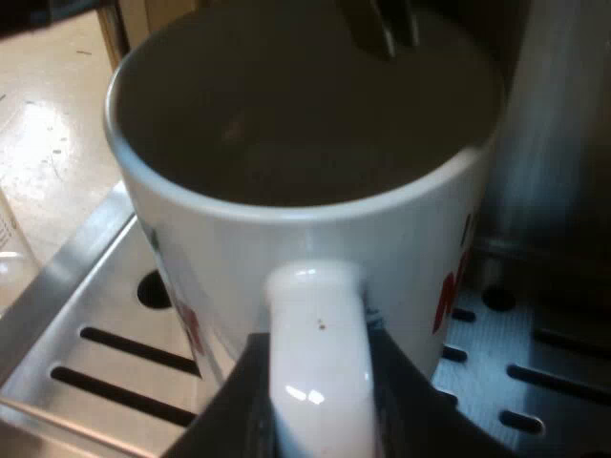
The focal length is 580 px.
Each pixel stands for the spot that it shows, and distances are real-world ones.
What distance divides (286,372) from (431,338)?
0.235ft

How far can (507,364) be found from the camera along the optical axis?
18.7cm

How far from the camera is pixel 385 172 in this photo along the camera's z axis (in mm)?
166

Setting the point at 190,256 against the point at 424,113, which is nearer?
the point at 190,256

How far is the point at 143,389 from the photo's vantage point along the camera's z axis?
0.601 ft

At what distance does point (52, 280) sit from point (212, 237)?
0.136m

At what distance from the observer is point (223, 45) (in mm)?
149

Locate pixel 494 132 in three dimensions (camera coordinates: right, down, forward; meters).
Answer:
(0.036, -0.021, 0.117)

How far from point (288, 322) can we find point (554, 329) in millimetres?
129

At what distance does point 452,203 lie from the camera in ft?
0.368

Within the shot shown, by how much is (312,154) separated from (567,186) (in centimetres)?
8.0

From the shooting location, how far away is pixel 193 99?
0.149 meters

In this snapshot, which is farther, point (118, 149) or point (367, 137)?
point (367, 137)

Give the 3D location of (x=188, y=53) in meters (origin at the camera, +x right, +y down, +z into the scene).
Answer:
(-0.031, -0.046, 0.144)

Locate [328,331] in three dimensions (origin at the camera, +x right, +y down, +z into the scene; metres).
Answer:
(0.002, 0.015, 0.095)

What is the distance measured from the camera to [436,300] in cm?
13.8

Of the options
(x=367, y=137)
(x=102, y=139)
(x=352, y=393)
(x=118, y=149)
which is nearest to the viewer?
(x=352, y=393)

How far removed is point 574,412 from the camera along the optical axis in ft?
0.573

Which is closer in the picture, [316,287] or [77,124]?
[316,287]

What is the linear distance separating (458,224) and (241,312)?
0.049 meters

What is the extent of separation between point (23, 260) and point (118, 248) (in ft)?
0.227

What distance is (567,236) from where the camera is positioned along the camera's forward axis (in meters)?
0.196

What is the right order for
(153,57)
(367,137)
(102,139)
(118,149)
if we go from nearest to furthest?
1. (118,149)
2. (153,57)
3. (367,137)
4. (102,139)
